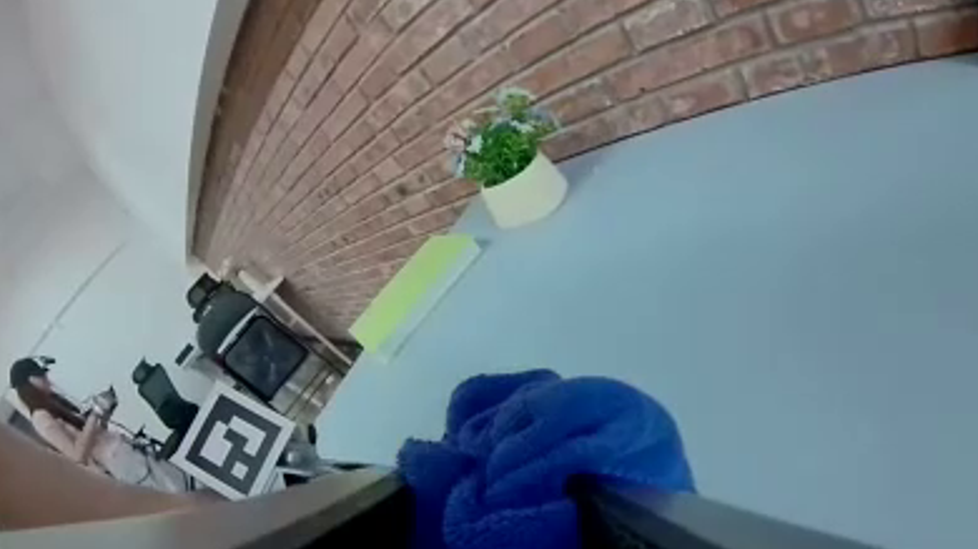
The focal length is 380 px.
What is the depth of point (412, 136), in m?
0.812
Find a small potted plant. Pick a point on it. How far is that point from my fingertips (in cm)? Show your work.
Where the fingertips would meet: at (471, 467), depth ≈ 10.7 cm
Small potted plant: at (492, 149), depth ≈ 52.0 cm
Forward = object depth - fingertip depth = 52.0 - 10.7 = 41.3 cm
Right of the fingertips ≈ 0.4 cm
Down from the fingertips ≈ -25.1 cm
Total distance = √(forward² + right² + down²) = √(41.3² + 0.4² + (-25.1)²) = 48.3 cm
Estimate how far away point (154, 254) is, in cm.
322.7
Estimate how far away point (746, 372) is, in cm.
23.2
